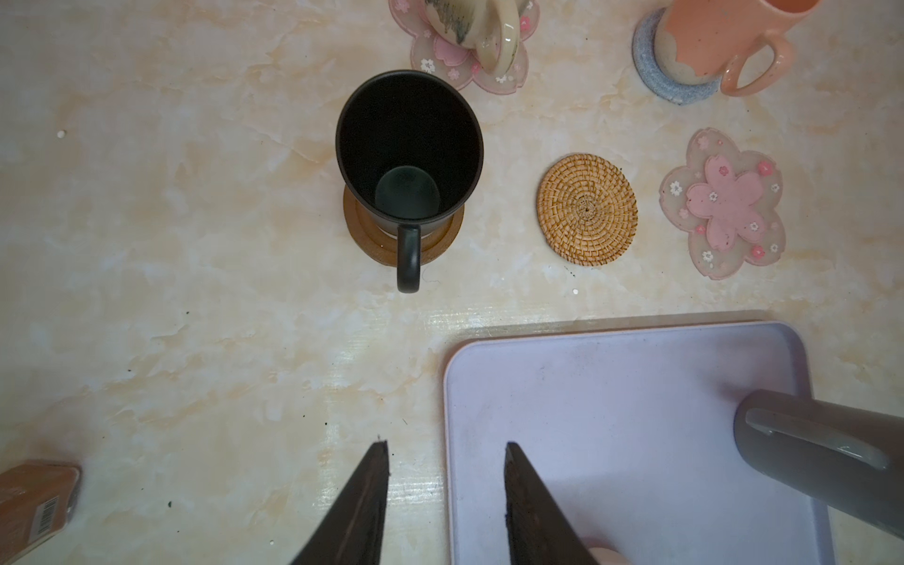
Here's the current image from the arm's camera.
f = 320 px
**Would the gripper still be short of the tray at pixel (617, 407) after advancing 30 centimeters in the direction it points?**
No

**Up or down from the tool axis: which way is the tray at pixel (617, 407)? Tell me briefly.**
Move down.

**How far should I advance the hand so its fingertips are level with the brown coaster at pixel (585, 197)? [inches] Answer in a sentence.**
The gripper's remaining advance to be level with the brown coaster at pixel (585, 197) is 10 inches.

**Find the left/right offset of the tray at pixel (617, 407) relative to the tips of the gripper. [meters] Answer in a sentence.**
The sideways correction needed to align the end effector with the tray at pixel (617, 407) is 0.17 meters to the right.

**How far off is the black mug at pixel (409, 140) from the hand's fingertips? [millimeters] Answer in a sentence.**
Distance from the claw tips to the black mug at pixel (409, 140) is estimated at 220 millimeters.

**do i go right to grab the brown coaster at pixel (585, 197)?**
Yes

